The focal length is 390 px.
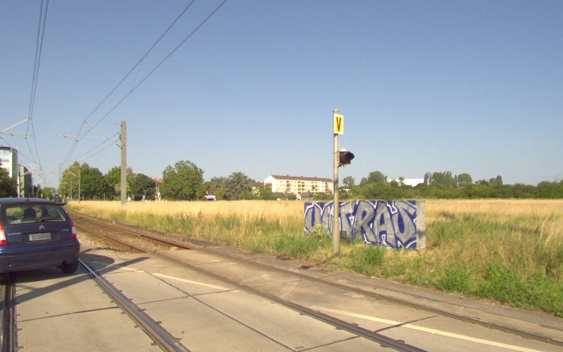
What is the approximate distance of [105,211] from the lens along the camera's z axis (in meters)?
32.1

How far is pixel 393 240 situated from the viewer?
9.79 m

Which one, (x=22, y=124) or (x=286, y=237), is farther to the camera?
(x=22, y=124)

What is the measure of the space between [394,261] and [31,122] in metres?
26.5

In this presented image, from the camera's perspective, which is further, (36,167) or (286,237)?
(36,167)

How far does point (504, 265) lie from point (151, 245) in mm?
11561

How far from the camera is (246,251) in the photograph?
10.9 metres

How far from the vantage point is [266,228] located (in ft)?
41.7

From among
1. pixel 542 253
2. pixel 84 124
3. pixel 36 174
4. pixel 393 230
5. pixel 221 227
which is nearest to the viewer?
pixel 542 253

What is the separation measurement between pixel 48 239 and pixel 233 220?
7.22 m

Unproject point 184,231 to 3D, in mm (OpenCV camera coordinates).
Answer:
(-3899, 2157, 15299)

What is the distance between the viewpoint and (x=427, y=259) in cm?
780

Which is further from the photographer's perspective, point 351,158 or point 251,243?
point 251,243

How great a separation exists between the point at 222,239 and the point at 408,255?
19.4 ft

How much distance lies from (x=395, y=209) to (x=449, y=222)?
3899 mm

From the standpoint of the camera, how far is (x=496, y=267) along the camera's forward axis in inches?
279

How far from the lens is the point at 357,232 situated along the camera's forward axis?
1069 cm

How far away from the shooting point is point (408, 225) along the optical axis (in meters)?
9.46

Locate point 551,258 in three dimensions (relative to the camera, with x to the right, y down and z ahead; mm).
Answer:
(4358, 1314, 6765)

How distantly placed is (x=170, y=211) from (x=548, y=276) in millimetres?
14419

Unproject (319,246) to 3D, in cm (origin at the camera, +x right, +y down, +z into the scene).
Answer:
(92, 169, 972)

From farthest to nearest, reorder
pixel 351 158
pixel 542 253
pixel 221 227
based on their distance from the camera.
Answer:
pixel 221 227 > pixel 351 158 > pixel 542 253

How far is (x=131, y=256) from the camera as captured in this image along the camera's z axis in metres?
9.93
